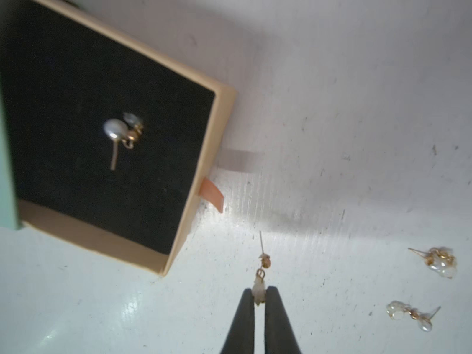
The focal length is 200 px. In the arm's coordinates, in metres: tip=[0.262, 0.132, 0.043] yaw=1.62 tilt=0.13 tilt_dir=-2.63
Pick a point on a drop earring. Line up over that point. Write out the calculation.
Drop earring: pixel (260, 269)
Where the gripper would land: (251, 250)
Offset right in the image: about 0.006 m
Offset up in the image: about -0.010 m
Image right, in the arm's axes = (cos(yaw), sin(yaw)) = (cos(1.62), sin(1.62)) = (-0.049, 0.999)
Image up, in the arm's axes = (-sin(yaw), cos(yaw)) = (-0.999, -0.049)
Move = offset right * image right + offset up * image up = 0.006 * (-0.049, 0.999) + (-0.010) * (-0.999, -0.049) = (0.010, 0.006) m
Goal = tip + move = (0.262, 0.132) + (0.010, 0.006) = (0.272, 0.138) m
Distance to move = sqrt(0.010^2 + 0.006^2) = 0.012 m
Lined up before moving (within 0.02 m)? 0.012 < 0.02, so yes
